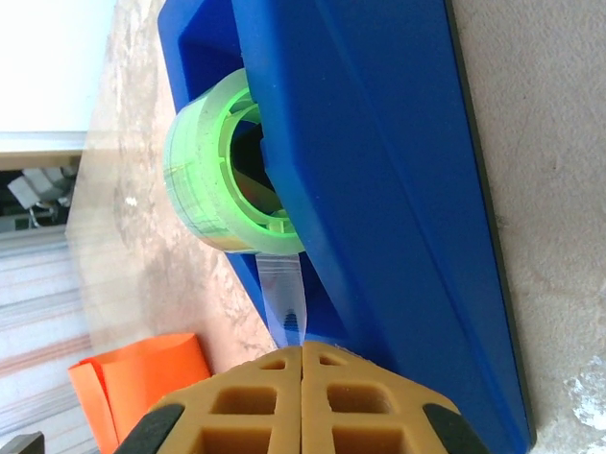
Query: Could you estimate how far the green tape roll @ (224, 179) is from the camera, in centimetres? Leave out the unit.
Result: 7.9
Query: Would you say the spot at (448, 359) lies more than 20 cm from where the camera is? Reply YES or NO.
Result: NO
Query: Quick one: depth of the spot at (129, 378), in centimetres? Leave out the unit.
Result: 25.6
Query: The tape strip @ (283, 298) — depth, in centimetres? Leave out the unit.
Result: 10.4
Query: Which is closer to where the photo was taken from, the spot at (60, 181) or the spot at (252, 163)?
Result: spot at (252, 163)
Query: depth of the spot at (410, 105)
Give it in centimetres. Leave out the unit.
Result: 9.0
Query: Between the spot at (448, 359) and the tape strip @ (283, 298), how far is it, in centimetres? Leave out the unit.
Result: 4.4
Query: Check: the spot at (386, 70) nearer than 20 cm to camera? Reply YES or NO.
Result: YES
